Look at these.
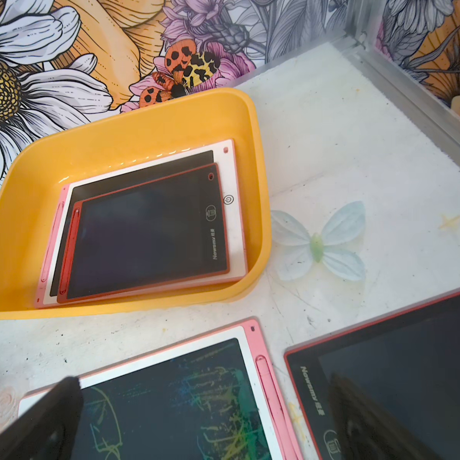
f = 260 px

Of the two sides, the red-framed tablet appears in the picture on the left.
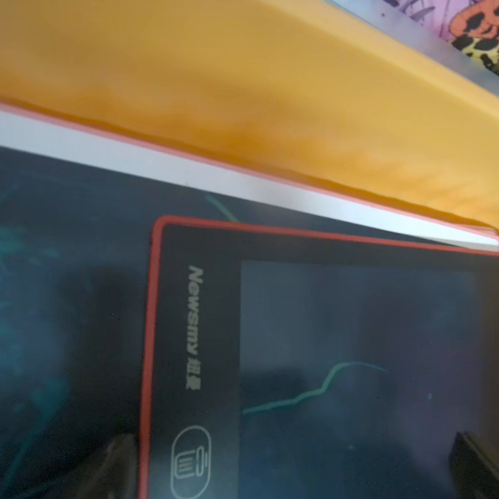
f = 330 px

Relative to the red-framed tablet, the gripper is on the left.
